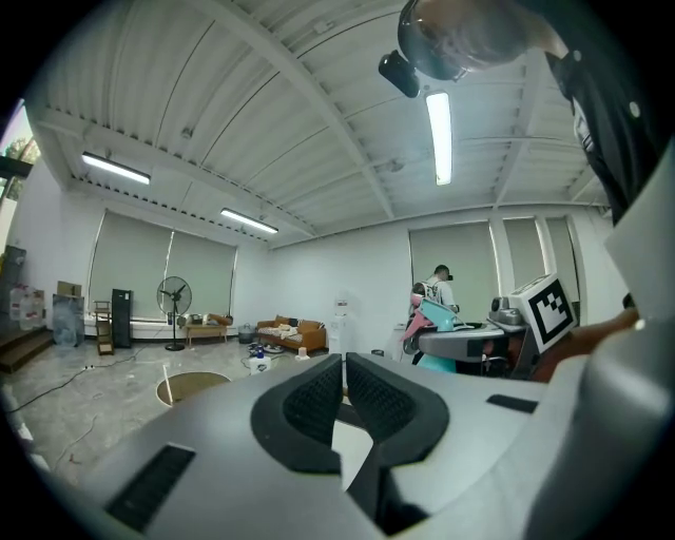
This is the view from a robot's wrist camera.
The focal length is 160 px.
**Question:** what depth is the point at (350, 201) at
Give it in meters. Number only.
**Answer:** 2.7

**Question:** Give me the range from the camera to the point at (213, 369). Give it in meters. Number only.
**Answer:** 1.8

**Question:** Would the point at (265, 277) be farther from the viewpoint than the point at (436, 192)? Reply YES or NO.
**Answer:** YES

**Question:** Going by depth from the camera, is the point at (391, 226) the nearer one relative to the point at (445, 170)? Reply YES or NO.
**Answer:** NO

**Question:** Quick check: how far is the point at (378, 271) from the point at (445, 170) (meters)? Number only.
**Answer:** 2.0

**Question:** How far back from the lens is the point at (378, 271) (meters)? Number only.
**Answer:** 3.0

**Question:** What's the straight distance from the point at (213, 369) over to the point at (391, 226) (meters)? Number only.
**Answer:** 3.9

